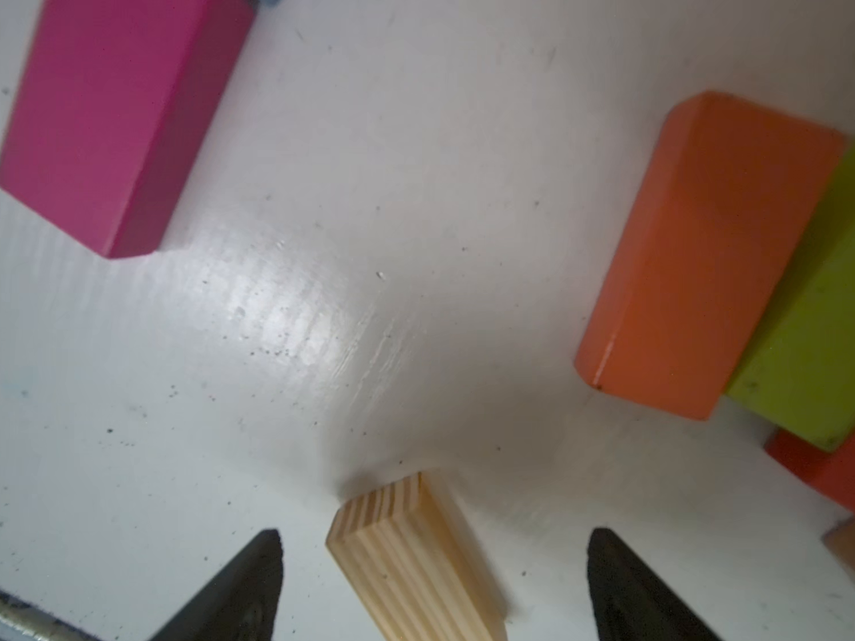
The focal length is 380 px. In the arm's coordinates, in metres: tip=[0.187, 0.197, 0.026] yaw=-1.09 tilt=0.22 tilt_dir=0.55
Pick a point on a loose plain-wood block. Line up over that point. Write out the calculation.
Loose plain-wood block: pixel (419, 576)
Going straight down, the gripper lands at: (434, 518)
Offset right in the image ≈ -0.004 m
Offset up in the image ≈ -0.016 m
Image right, in the arm's axes = (cos(yaw), sin(yaw)) = (cos(-1.09), sin(-1.09)) = (0.462, -0.887)
Image up, in the arm's axes = (-sin(yaw), cos(yaw)) = (0.887, 0.462)
Move = offset right * image right + offset up * image up = -0.004 * (0.462, -0.887) + (-0.016) * (0.887, 0.462) = (-0.016, -0.004) m
Goal = tip + move = (0.187, 0.197) + (-0.016, -0.004) = (0.171, 0.193) m
Length of the move = sqrt((-0.016)^2 + (-0.004)^2) = 0.016 m
Lined up before moving (within 0.02 m)? 0.016 < 0.02, so yes
